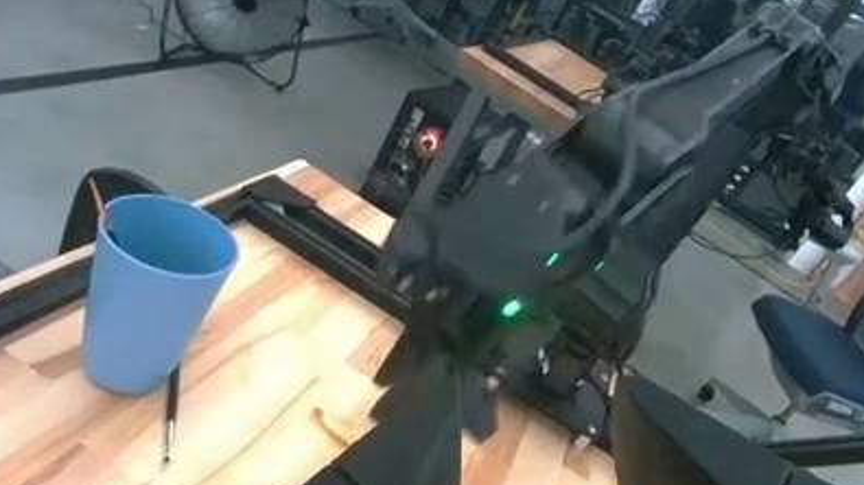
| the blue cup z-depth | 42.0 centimetres |
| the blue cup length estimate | 13.7 centimetres |
